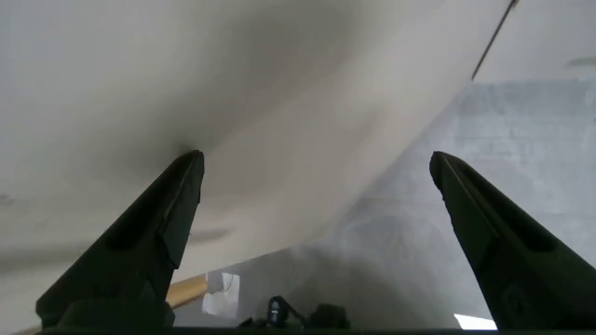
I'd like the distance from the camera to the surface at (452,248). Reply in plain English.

The surface at (452,248) sits about 24 inches away.

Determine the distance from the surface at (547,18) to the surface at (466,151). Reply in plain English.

13 inches or so.

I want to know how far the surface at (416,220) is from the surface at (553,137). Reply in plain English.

Around 11 inches, point to point.

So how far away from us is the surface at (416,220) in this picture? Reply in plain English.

I'd say 25 inches.

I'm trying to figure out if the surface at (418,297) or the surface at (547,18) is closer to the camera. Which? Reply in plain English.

The surface at (547,18) sits closer.

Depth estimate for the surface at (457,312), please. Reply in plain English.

23 inches.

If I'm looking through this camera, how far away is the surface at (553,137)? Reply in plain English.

I'd estimate 22 inches.

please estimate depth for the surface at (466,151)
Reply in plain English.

24 inches or so.

